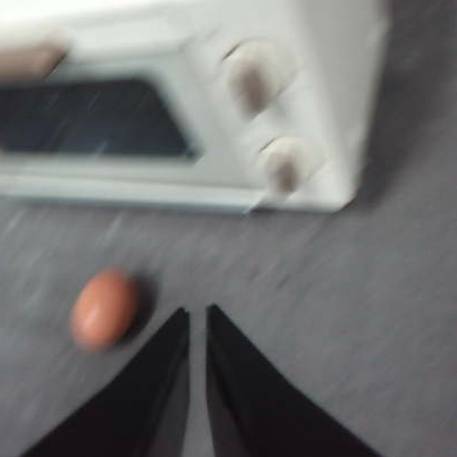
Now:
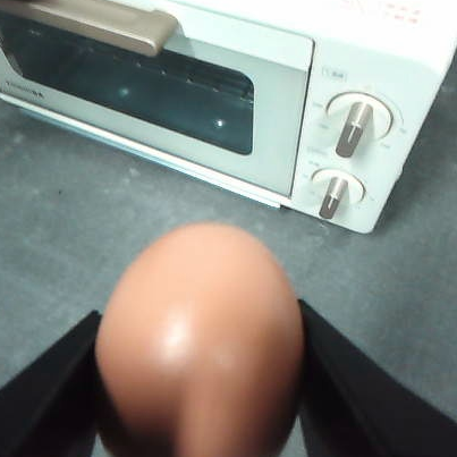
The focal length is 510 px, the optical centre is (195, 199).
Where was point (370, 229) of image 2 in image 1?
[349, 196]
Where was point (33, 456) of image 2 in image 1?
on the gripper
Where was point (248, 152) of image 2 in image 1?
[202, 155]
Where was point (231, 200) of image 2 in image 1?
[216, 217]
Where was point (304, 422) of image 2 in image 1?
on the gripper
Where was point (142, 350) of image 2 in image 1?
moved
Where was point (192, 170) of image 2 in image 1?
[167, 197]
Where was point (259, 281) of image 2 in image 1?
moved
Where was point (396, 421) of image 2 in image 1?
on the gripper
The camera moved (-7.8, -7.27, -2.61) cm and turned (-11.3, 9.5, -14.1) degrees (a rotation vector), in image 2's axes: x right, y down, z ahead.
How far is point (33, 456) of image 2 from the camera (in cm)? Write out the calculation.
In image 1: it moves with the camera, so can't triangulate
Estimated depth ≈ 7.2 cm
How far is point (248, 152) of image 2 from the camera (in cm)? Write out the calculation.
In image 1: (202, 155)
Lens distortion: small
Corrected for the turn = (202, 155) rotated by (11.3, -9.5, 14.1) degrees = (140, 43)
Disparity in y = 43 - 152 = -109 px
Pixels from centre = 43 - 199 = -156 px
Depth = (focal length × move down - pixels from centre × move ahead) / disparity = (510 × (-7.27) - (-156) × (-2.61)) / (-109) = (-3707.7 - 407.16) / (-109) = -4114.86 / (-109) = 37.8 cm
